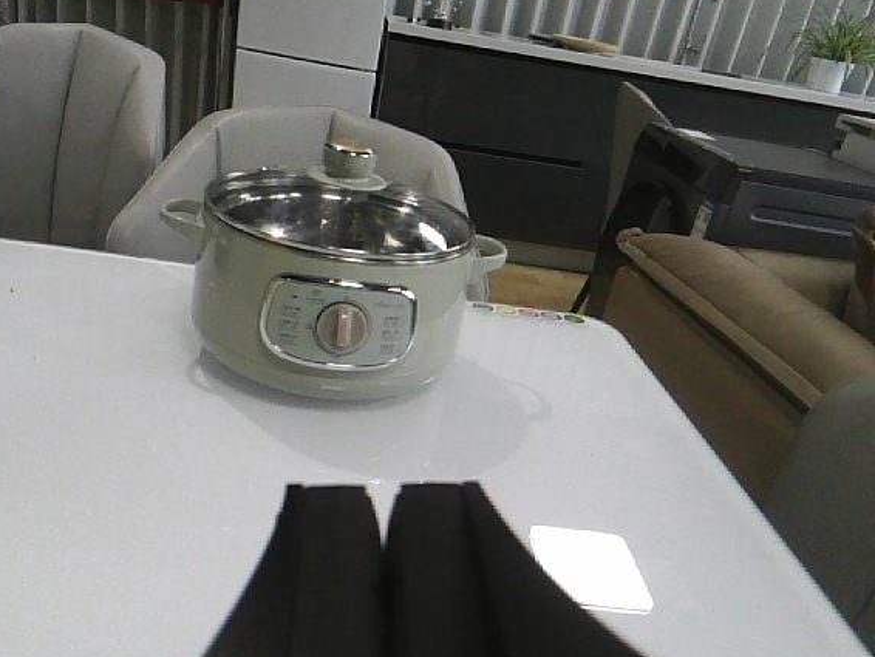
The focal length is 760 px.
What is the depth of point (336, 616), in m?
0.086
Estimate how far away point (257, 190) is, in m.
0.655
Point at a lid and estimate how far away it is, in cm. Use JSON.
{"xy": [388, 221], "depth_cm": 62.6}
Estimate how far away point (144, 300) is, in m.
0.775
